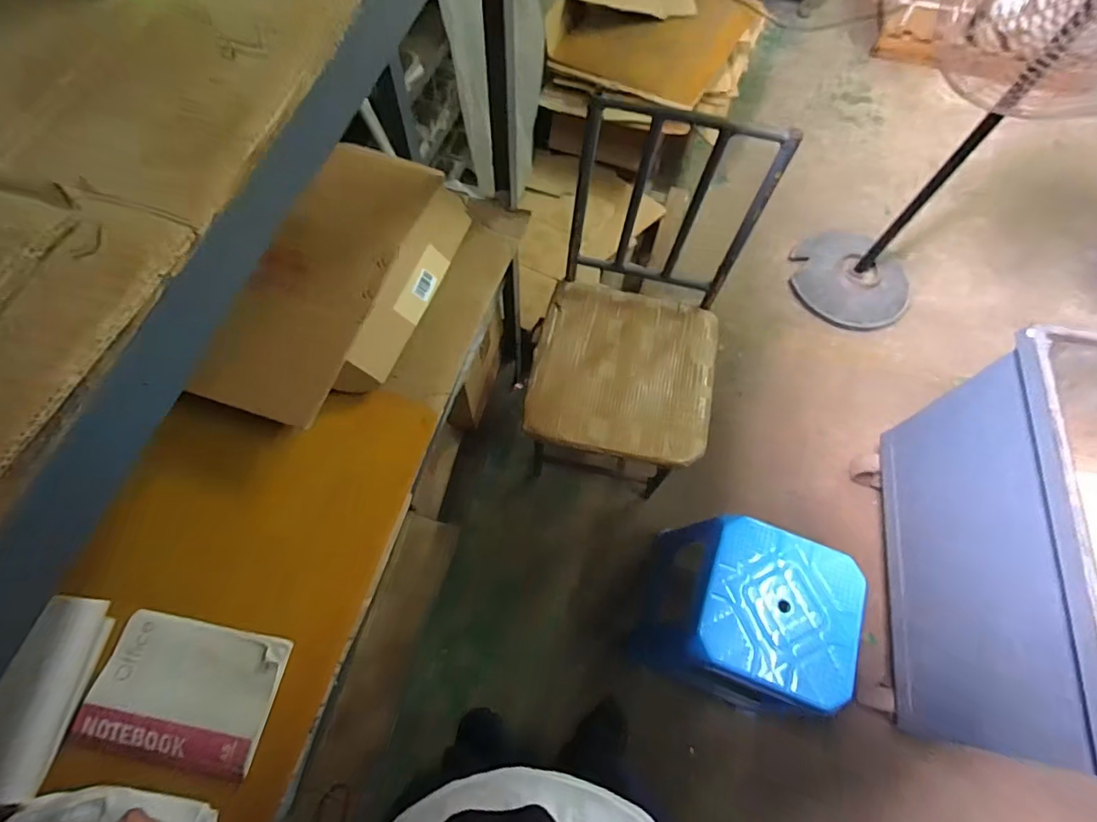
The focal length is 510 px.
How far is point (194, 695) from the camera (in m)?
0.60
